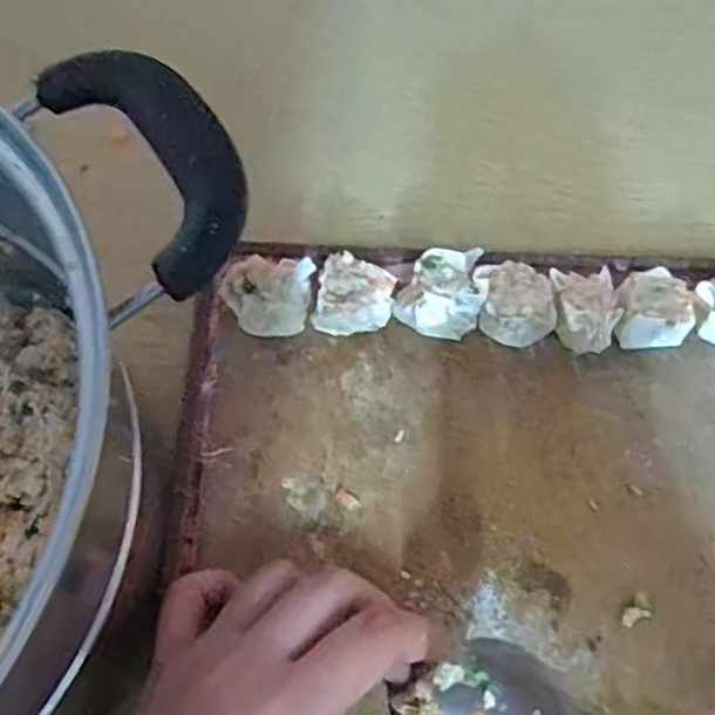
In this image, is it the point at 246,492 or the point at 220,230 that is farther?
the point at 246,492

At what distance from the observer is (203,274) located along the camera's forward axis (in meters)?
0.208

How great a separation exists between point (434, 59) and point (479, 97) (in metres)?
0.038

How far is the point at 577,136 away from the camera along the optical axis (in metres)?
0.419

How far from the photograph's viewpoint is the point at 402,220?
38.3 centimetres

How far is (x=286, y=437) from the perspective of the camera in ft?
1.032

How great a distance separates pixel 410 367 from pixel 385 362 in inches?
0.46

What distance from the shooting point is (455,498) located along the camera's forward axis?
1.005 ft

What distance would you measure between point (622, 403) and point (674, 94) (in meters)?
0.219

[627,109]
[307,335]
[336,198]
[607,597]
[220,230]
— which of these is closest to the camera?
[220,230]

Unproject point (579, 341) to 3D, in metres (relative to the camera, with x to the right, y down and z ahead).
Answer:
(0.098, -0.007, 0.328)

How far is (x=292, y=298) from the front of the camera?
1.062 feet

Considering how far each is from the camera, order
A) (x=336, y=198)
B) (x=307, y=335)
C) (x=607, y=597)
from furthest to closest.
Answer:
(x=336, y=198) → (x=307, y=335) → (x=607, y=597)

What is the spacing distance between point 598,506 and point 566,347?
0.072 metres

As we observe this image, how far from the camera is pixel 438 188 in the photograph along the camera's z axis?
0.396 m

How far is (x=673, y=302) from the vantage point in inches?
12.78

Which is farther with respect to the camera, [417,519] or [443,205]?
[443,205]

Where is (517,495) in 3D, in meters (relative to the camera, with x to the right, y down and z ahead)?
(0.066, 0.057, 0.307)

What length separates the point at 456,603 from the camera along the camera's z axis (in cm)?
28.7

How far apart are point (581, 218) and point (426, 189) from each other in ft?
0.274

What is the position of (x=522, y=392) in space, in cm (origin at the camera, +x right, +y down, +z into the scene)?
(7.2, 1.5, 32.5)

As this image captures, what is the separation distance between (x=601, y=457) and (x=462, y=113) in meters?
0.213

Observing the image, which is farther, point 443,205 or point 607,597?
point 443,205
